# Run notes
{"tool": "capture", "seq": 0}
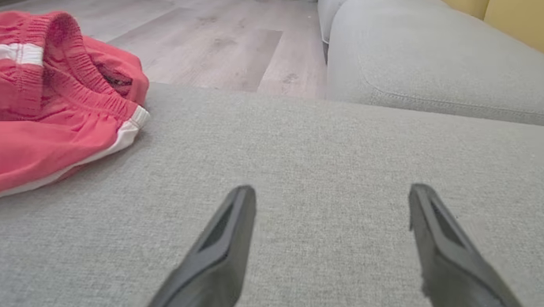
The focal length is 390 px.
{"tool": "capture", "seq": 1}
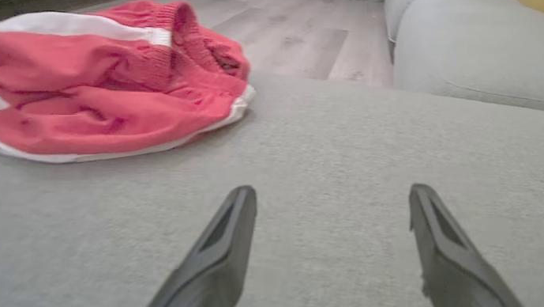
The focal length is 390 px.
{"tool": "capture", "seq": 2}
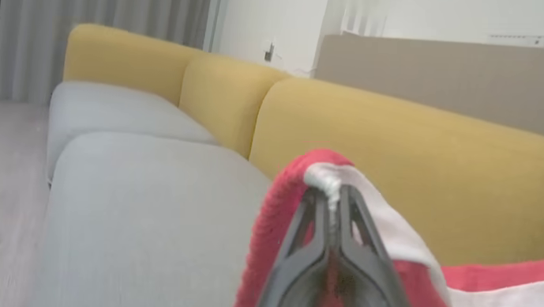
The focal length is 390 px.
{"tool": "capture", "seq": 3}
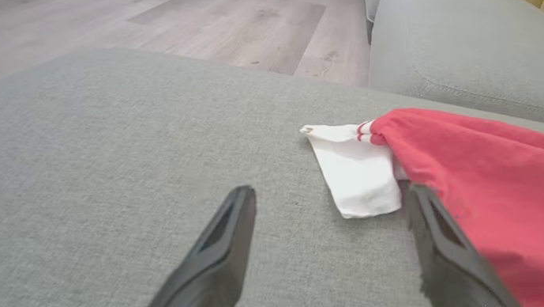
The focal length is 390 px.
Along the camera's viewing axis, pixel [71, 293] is 7.6in out.
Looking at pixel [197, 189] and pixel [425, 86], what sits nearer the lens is pixel [197, 189].
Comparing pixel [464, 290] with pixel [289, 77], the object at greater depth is pixel [289, 77].
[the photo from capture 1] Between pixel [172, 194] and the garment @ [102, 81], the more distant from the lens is the garment @ [102, 81].
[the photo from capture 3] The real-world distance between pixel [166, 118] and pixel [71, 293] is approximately 6.4in.
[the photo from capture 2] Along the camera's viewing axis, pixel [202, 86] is 85.3in out.
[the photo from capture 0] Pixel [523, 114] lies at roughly 23.1in from the camera.
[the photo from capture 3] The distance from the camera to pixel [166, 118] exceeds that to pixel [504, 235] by 4.8in.
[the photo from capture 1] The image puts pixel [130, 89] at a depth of 13.5in.
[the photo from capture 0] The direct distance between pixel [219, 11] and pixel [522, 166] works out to 103.4in.
